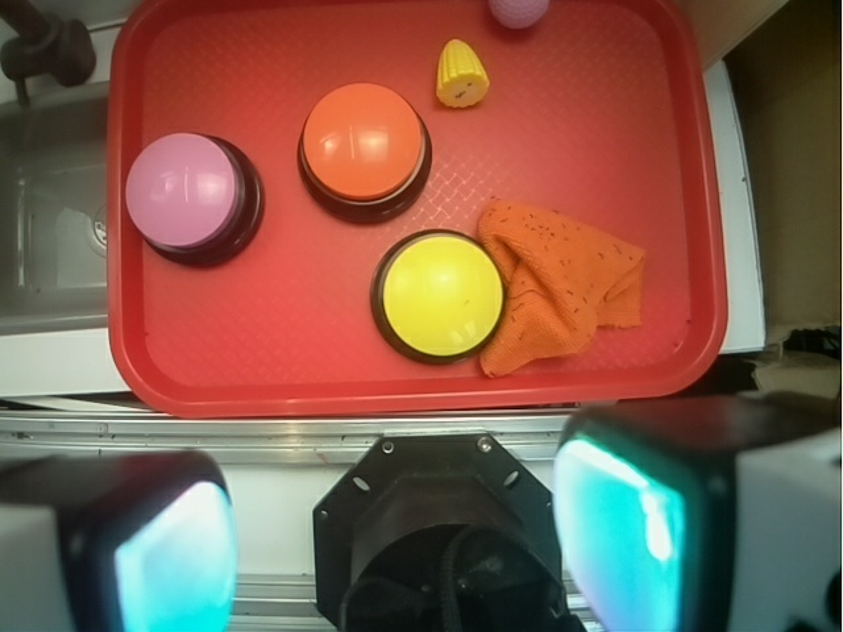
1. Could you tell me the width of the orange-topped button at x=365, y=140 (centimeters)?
7.4 centimeters wide.
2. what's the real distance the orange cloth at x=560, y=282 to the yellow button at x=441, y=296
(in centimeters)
Estimated: 7.0 centimeters.
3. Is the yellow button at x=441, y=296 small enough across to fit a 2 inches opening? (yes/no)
no
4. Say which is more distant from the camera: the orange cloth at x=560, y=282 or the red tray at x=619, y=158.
the red tray
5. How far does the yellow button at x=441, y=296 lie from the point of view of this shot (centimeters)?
I'd estimate 25.7 centimeters.
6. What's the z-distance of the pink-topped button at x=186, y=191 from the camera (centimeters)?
26.0 centimeters.
